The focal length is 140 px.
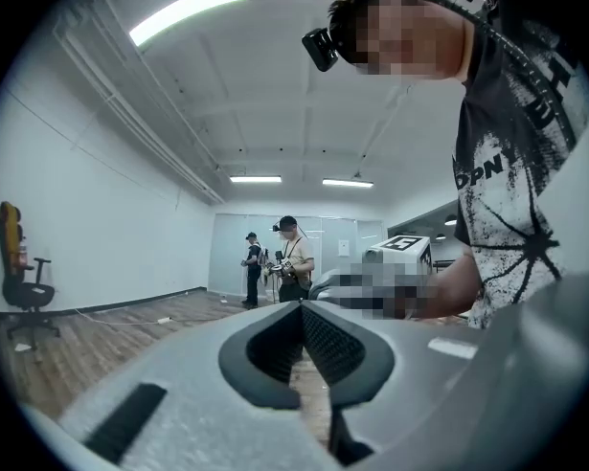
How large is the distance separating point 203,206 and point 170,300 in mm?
2804

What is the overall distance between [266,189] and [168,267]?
11.424 feet

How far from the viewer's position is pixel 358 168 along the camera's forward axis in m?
3.586

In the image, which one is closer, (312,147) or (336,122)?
(336,122)

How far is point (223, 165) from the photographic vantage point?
12.404 feet

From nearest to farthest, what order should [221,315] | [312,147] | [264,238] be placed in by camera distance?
[221,315] < [312,147] < [264,238]

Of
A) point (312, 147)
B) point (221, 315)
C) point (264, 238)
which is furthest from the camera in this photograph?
point (264, 238)

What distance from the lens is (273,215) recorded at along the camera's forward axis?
4.251m

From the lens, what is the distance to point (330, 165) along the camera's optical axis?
3.626 metres

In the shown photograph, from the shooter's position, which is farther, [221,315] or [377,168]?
[377,168]

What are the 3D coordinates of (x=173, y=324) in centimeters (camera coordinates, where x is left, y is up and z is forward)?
(183.7, -136.0, 162.1)

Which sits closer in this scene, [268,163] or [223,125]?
[223,125]

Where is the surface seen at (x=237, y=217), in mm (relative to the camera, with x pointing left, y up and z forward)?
(1734, 541, 4237)

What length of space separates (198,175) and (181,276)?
8.487ft

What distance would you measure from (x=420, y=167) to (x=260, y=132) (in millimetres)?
3901

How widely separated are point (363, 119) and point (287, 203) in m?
2.962

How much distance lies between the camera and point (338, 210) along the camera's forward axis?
14.021 feet

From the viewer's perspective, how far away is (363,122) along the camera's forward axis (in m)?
2.302

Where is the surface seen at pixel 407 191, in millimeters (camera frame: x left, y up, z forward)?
(-3032, 1163, 3184)

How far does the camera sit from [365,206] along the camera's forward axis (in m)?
4.281

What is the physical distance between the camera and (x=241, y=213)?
4266 millimetres

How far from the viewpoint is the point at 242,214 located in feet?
13.987

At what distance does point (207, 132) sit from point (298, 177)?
2763 mm
